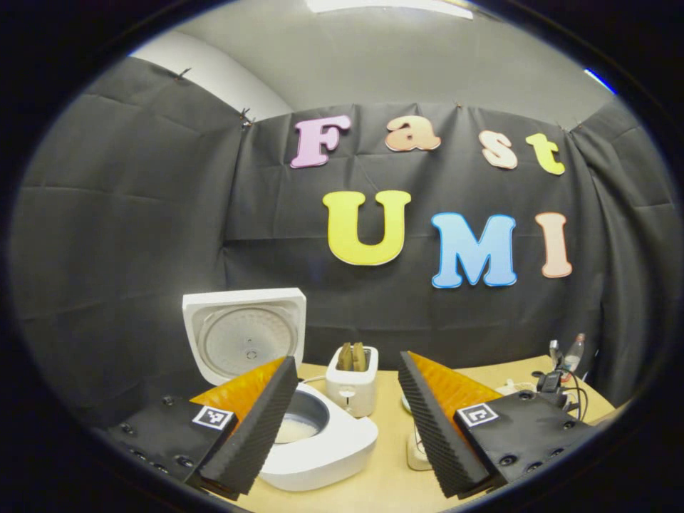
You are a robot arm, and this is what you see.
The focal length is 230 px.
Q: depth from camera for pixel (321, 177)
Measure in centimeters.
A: About 97.8 cm.
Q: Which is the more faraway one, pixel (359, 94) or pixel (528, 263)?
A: Pixel (359, 94).
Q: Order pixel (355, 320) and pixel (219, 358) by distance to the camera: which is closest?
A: Pixel (219, 358).
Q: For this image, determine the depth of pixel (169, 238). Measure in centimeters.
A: About 72.2 cm.
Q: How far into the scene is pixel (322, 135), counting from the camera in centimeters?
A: About 99.8 cm.
